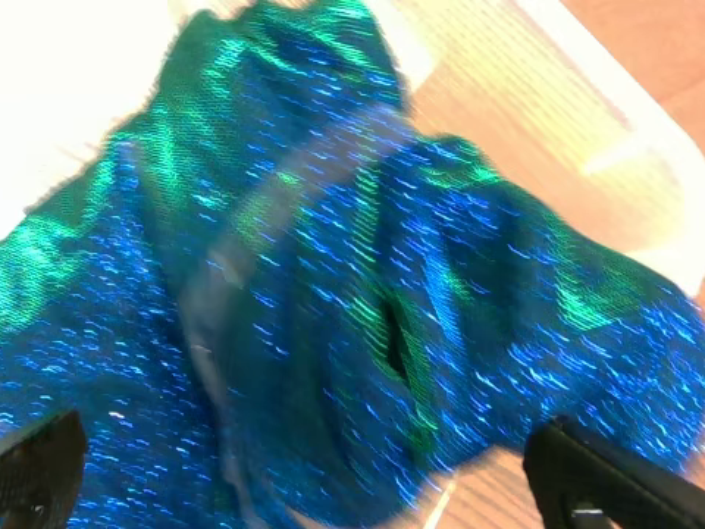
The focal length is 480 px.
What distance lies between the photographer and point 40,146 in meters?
0.195

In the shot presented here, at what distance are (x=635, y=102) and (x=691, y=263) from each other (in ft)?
0.396

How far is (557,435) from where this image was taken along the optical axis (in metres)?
0.088

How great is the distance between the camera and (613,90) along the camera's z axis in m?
0.356

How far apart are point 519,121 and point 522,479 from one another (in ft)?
0.711

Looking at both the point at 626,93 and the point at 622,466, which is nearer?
the point at 622,466

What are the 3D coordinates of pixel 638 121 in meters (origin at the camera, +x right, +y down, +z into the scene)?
(0.205, -0.104, 0.363)

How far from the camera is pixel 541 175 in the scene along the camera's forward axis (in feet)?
1.044

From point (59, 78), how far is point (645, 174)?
1.231 ft

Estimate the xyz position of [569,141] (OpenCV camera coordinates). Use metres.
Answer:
(0.145, -0.083, 0.335)

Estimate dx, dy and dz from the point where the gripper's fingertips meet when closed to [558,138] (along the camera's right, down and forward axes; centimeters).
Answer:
(14.7, -11.8, 23.7)

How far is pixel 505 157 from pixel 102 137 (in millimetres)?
234

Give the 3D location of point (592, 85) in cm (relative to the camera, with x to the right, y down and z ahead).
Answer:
(17.0, -12.7, 35.6)

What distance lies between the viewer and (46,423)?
78 mm

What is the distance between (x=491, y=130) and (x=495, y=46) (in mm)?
63

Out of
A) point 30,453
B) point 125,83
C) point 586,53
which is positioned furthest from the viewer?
point 586,53

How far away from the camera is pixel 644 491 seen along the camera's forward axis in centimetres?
6.8

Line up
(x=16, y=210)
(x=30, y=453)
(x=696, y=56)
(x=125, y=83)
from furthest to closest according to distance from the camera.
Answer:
(x=696, y=56) > (x=125, y=83) > (x=16, y=210) > (x=30, y=453)

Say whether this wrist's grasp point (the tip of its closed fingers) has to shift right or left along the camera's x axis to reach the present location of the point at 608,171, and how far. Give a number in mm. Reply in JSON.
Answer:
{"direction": "right", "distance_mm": 185}

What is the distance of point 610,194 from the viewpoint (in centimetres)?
34.0

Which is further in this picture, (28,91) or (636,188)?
(636,188)

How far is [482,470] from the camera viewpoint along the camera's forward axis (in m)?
0.258

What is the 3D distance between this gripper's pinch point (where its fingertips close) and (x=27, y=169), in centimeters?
17.8

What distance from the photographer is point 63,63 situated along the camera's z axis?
0.669 ft

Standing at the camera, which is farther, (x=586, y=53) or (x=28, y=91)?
(x=586, y=53)

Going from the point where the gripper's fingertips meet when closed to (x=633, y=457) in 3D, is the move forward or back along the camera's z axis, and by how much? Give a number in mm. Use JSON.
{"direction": "back", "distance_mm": 19}

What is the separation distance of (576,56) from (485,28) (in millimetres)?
75
